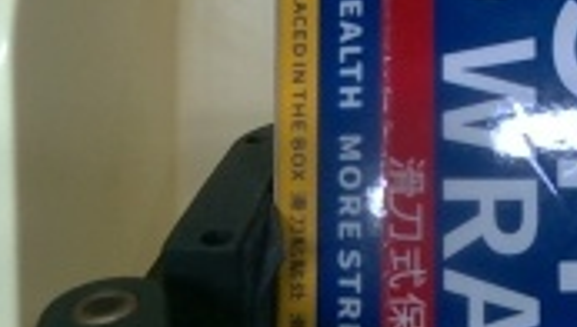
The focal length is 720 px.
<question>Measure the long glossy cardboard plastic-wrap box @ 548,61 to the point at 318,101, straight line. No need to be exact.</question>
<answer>Roughly 3 cm</answer>
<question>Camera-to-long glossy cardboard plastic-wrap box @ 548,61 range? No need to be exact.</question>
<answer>Roughly 8 cm</answer>
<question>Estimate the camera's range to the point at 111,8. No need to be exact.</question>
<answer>Roughly 25 cm</answer>
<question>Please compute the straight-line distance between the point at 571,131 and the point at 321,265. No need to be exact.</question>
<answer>Roughly 3 cm</answer>
